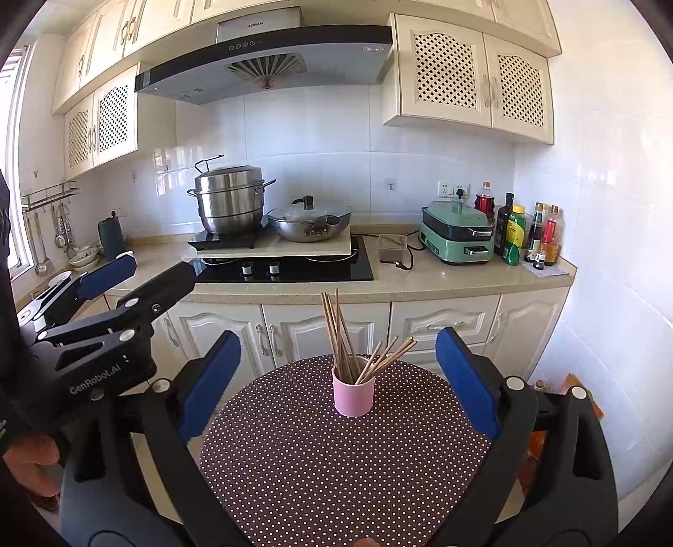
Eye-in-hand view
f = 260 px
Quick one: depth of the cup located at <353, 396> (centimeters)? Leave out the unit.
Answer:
42.1
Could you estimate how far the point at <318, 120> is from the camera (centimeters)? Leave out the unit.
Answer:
106.4
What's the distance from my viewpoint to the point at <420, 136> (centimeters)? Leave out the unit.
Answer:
108.3
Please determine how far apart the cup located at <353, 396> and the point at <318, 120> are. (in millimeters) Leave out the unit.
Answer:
1096
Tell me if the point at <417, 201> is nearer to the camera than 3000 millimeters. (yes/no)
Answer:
yes
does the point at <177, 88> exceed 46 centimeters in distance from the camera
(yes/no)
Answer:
yes
